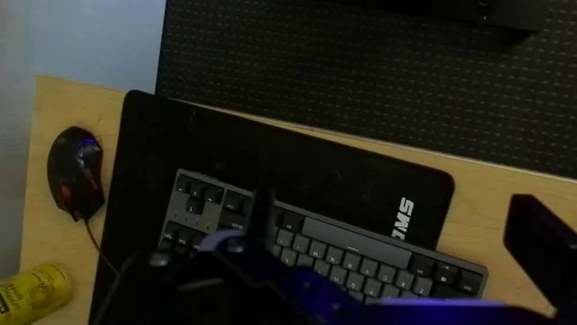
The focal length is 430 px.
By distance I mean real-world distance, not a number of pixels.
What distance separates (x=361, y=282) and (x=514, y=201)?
32.2cm

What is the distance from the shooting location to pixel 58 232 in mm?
595

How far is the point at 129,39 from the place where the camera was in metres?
1.250

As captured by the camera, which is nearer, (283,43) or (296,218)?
(296,218)

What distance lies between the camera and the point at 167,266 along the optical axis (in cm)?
10.6

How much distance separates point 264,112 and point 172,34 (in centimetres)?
40.4

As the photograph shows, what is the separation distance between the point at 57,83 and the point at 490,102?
1.011 m

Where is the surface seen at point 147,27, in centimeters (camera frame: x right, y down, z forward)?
(-42.2, -40.6, 131.7)

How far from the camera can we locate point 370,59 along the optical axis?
1.209m

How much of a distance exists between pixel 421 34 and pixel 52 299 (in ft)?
3.378

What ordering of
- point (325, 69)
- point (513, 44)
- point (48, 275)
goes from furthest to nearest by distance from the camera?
point (325, 69) > point (513, 44) > point (48, 275)

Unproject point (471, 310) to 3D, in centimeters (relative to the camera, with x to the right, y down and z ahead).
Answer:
(4.1, 3.3, 9.3)

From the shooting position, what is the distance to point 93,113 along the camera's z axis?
0.558 m

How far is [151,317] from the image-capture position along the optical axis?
89mm

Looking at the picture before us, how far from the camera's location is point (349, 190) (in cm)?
47.4

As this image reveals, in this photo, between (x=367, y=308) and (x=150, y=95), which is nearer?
(x=367, y=308)

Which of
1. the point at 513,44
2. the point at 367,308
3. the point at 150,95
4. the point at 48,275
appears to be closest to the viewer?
the point at 367,308

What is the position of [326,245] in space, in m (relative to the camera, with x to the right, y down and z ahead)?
(0.042, 0.089, 0.464)

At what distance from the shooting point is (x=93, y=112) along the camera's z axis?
55.8 cm

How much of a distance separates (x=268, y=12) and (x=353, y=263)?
39.90 inches

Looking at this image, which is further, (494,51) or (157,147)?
(494,51)

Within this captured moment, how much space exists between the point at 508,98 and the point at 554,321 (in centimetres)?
117.9

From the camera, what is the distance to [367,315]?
3.30 inches
